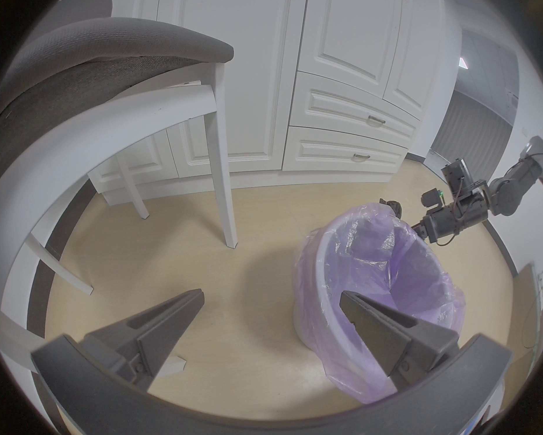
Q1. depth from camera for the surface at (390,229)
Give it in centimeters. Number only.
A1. 21.7

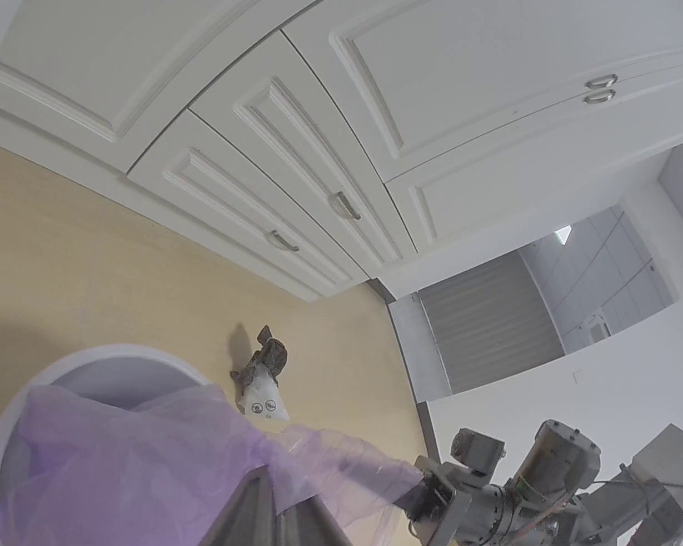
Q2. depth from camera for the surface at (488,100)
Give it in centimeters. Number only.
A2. 53.5

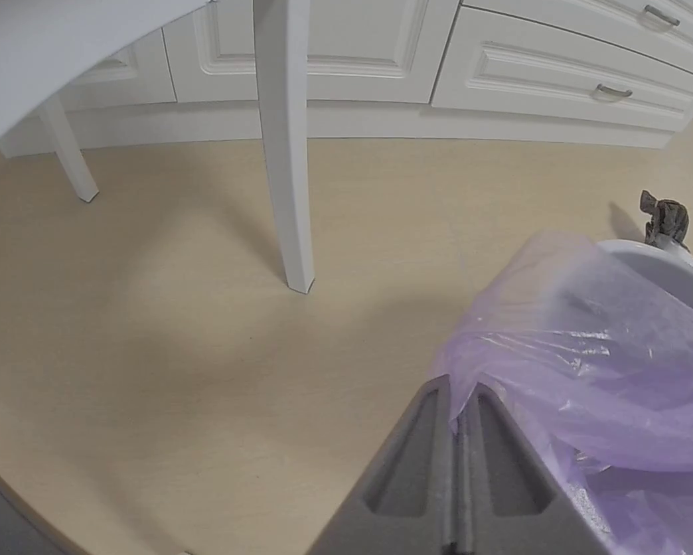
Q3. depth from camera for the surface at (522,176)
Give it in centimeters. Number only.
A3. 56.8

